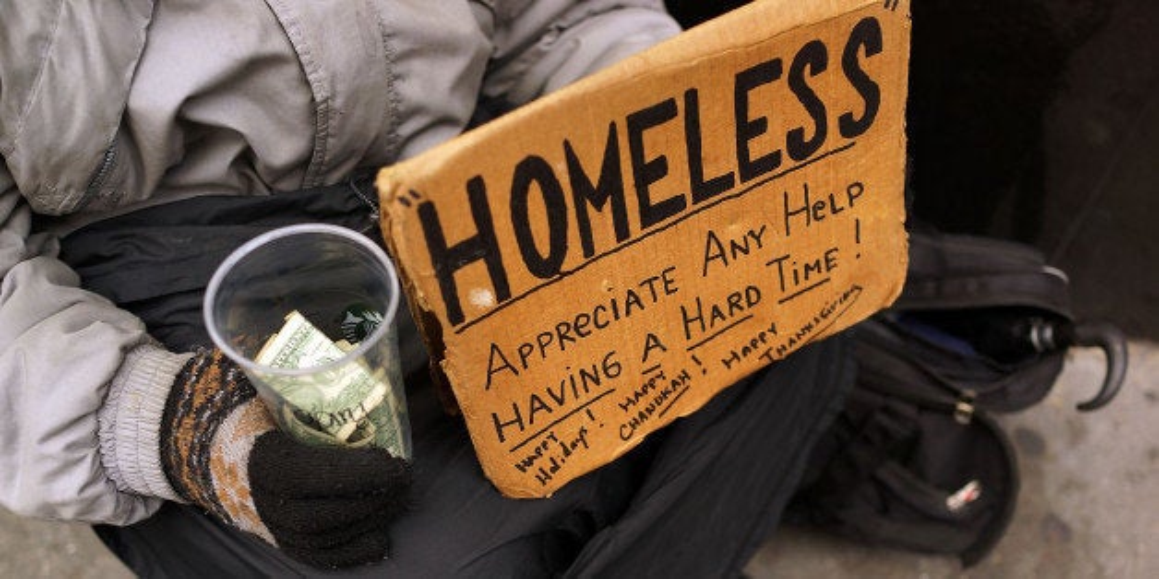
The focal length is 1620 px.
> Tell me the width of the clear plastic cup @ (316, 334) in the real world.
10.7 cm
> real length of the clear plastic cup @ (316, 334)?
15.5 cm
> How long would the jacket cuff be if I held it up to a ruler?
9.2 cm
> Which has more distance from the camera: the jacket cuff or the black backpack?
the black backpack
